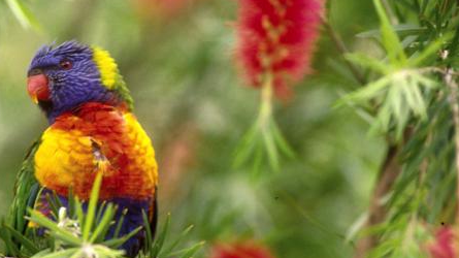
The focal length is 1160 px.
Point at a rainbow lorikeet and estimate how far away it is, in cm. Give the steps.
Pixel: (87, 142)
Opposite edges: (62, 43), (130, 256)
Apparent span = sqrt((130 - 62)**2 + (256 - 43)**2) = 224 px
True span ~ 16.0 cm
Depth = focal length * true span / apparent span = 1160 * 16.0 / 224 = 82.9 cm
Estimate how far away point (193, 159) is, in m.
1.186
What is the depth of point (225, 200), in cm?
111.1
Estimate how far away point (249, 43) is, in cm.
67.5
